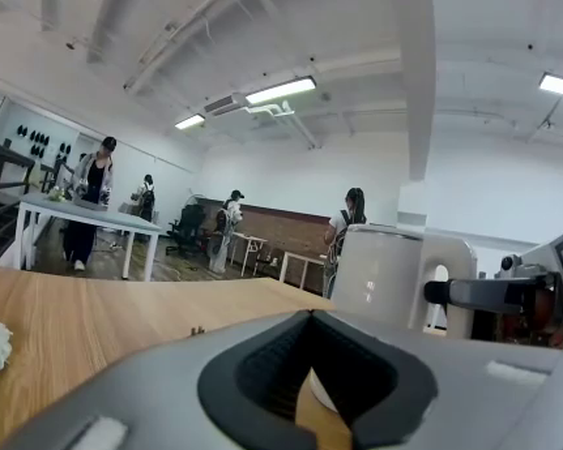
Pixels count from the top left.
Could you work out the distance between point [231, 219] and point [157, 180] (centimeters)? Roughly is fine. Answer in JSON.
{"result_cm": 318}
Range to point [173, 127] (centimeters)? Roughly is fine. Answer in JSON.
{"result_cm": 512}
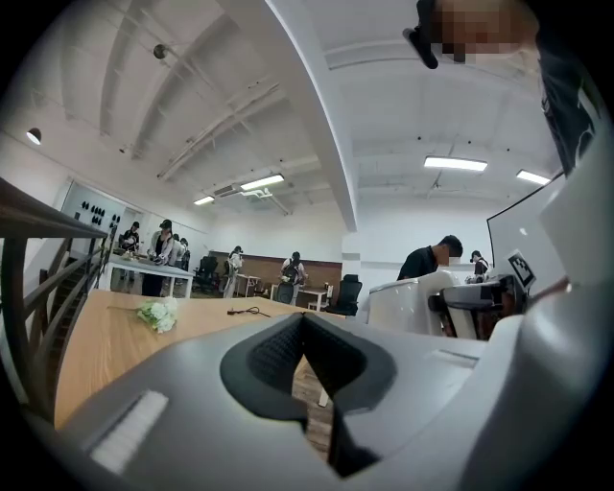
Could you work out the distance between point [216, 152] and point [203, 291] (centimeters)? Roughly is fine. Answer in JSON.
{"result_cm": 402}
Range to point [353, 216] (centimeters)? Roughly is fine. Answer in JSON.
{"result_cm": 259}
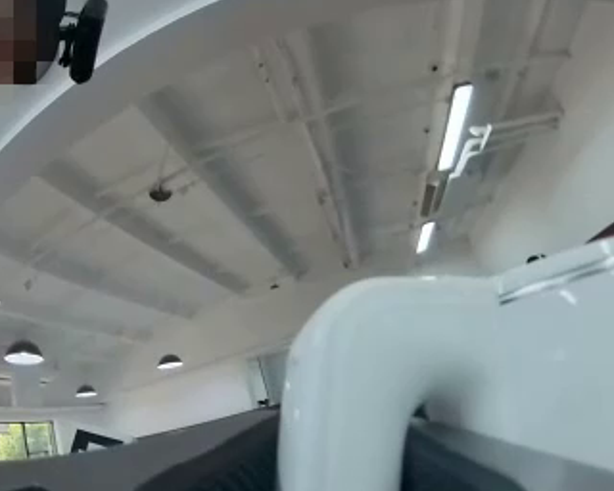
Could you work out the distance between point [156, 188] and point [158, 296] (centimeters)? Roughly is fine. Answer in JSON.
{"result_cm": 435}
Range to point [246, 330] (centimeters)? Roughly is fine. Answer in JSON.
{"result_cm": 677}
